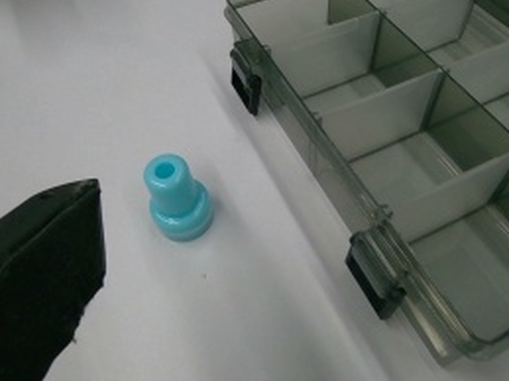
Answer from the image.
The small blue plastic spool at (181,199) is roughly 24 millimetres across.
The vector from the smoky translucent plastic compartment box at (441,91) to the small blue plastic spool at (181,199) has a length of 123 millimetres.
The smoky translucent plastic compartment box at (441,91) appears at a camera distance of 191 millimetres.
